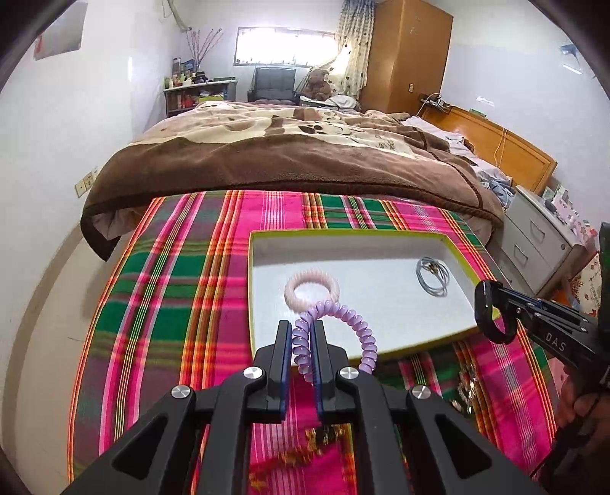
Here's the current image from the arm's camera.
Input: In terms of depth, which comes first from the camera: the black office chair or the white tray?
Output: the white tray
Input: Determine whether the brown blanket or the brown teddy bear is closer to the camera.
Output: the brown blanket
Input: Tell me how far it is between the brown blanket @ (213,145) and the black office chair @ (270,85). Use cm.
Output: about 211.2 centimeters
